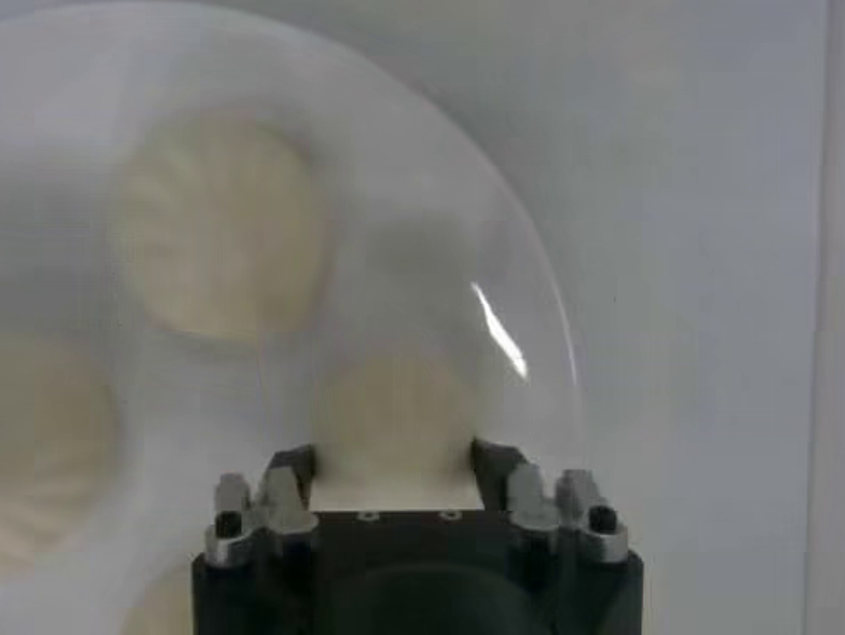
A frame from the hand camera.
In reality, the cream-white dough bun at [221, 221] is 8.3 centimetres wide.
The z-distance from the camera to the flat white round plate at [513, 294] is 25.2 centimetres.
